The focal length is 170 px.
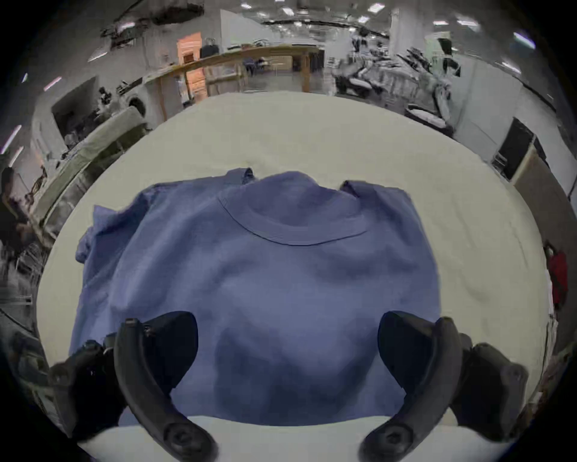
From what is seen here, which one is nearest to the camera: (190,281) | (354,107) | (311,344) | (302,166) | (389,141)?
(311,344)

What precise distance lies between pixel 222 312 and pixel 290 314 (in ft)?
0.20

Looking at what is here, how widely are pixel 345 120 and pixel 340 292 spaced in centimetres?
47.8

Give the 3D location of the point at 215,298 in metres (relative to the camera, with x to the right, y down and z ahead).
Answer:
(-0.067, 0.060, 0.138)

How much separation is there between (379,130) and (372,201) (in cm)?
35.4

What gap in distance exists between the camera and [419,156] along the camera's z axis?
320 millimetres

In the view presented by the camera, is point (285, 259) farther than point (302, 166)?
No

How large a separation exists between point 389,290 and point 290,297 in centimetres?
9.6

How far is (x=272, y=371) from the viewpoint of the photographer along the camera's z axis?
0.333ft

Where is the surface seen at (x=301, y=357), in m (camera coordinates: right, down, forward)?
(0.010, 0.096, 0.108)

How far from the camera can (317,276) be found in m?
0.14

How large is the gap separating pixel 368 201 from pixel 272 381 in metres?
0.21

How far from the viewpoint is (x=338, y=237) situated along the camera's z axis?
0.17m

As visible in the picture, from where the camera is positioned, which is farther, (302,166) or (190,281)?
(302,166)

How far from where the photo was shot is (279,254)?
0.16 meters

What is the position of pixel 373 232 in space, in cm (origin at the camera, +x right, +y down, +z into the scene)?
(9.5, 0.1, 17.6)

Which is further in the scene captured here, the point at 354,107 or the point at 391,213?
the point at 354,107

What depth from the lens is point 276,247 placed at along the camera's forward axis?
0.16 metres

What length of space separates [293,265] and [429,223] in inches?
8.62

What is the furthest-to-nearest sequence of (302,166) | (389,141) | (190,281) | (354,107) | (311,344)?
(354,107) → (389,141) → (302,166) → (190,281) → (311,344)

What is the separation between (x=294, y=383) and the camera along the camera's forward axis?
10.0cm

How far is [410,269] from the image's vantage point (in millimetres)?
137

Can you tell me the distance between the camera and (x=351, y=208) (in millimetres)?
190
